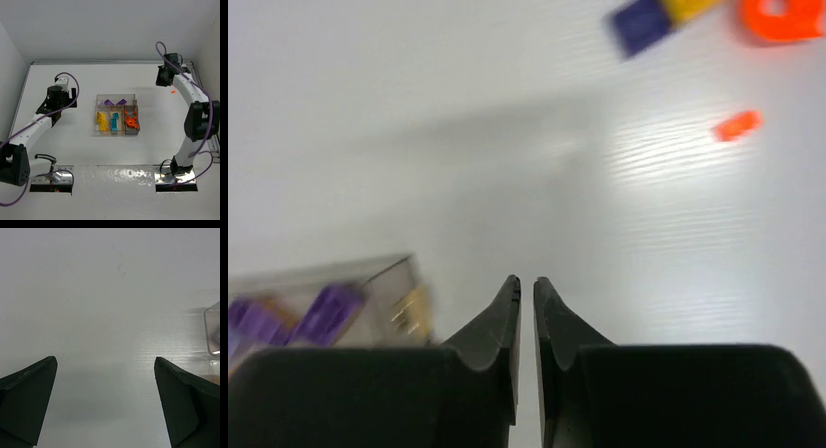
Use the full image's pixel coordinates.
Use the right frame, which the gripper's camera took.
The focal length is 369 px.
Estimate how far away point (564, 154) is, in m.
0.268
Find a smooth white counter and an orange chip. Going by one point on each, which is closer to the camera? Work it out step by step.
Smooth white counter: at (369, 113), depth ≈ 28.1 cm
Orange chip: at (736, 124), depth ≈ 24.7 cm
Compare the depths: 24.7 < 28.1
Answer: orange chip
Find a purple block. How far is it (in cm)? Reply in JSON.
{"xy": [639, 25], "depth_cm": 23.5}
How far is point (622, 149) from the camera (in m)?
0.261
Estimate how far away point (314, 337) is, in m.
0.308
